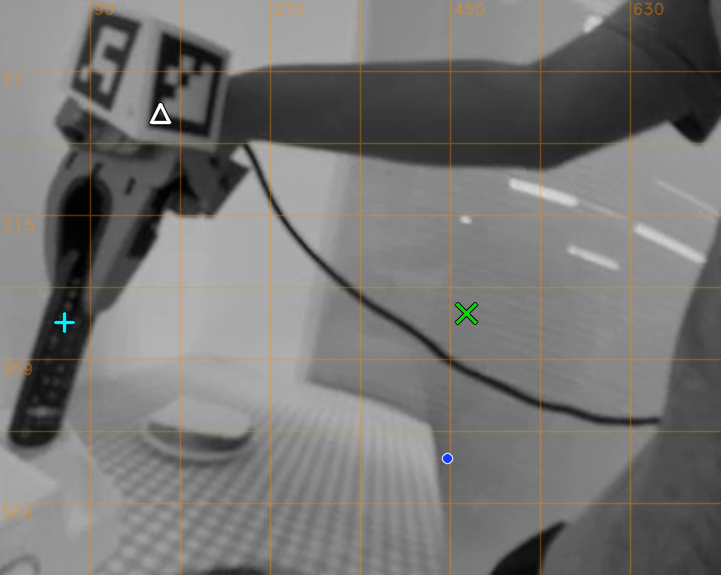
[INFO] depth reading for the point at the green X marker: 31.4 inches
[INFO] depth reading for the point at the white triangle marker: 6.9 inches
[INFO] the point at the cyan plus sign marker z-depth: 7.3 inches
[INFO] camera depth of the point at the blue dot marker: 31.3 inches
